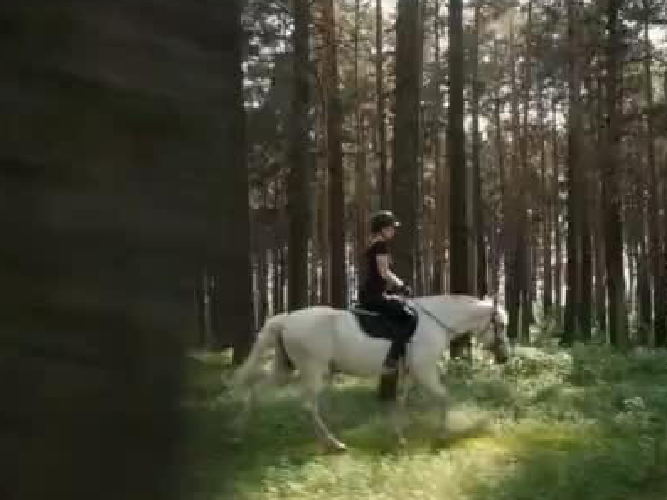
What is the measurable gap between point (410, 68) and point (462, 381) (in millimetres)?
5367

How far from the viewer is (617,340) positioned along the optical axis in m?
26.2

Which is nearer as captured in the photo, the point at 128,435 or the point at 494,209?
the point at 128,435

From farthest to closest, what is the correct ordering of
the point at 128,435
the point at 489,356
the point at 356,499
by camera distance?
the point at 489,356 → the point at 356,499 → the point at 128,435

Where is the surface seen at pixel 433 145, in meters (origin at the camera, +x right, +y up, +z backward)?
(4.15, 4.32, -38.83)

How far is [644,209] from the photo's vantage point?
39.3m

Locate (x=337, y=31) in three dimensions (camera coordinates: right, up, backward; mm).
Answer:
(101, 5246, -22465)

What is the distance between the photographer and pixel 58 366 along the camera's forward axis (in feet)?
2.71

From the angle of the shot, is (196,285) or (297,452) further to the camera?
(297,452)

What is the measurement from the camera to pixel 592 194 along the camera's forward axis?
33961 millimetres

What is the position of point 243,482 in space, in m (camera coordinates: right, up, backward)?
(-0.10, -0.27, -1.08)

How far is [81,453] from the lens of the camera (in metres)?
0.84

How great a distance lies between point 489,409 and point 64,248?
1278 centimetres

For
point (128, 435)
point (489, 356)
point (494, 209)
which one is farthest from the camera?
point (494, 209)

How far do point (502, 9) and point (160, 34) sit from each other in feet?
119

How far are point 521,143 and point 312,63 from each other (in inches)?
850

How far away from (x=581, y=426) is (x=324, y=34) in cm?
1018

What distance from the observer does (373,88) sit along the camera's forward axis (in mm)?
34307

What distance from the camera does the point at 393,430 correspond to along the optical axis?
11.6 meters

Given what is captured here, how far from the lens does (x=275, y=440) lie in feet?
35.3

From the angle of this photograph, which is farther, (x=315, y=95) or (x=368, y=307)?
(x=315, y=95)

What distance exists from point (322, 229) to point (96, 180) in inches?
1365

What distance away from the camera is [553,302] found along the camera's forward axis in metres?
54.1
